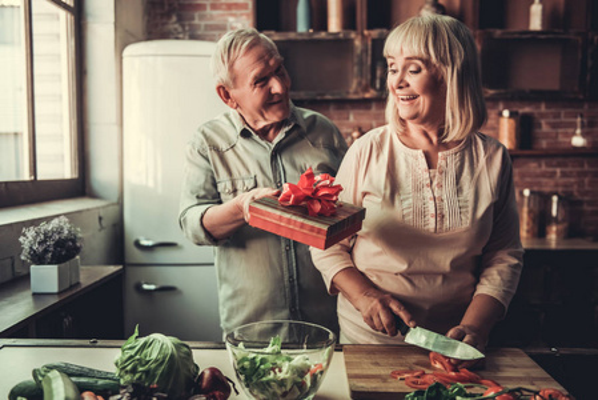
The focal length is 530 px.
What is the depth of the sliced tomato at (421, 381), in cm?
103.3
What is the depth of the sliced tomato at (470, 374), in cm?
105.2
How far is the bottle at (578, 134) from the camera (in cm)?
369.3
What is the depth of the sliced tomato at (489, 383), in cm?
103.4
